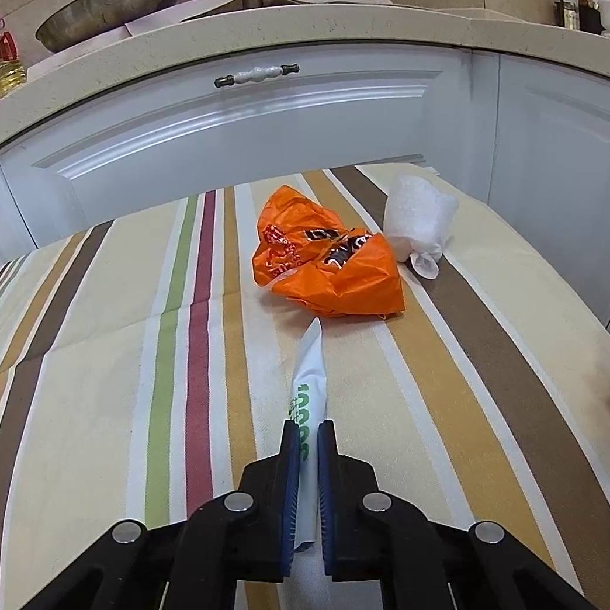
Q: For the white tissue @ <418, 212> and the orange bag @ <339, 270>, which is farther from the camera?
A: the white tissue
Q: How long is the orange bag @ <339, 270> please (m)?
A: about 0.089 m
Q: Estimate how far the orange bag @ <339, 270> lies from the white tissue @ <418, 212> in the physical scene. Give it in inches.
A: about 2.9 in
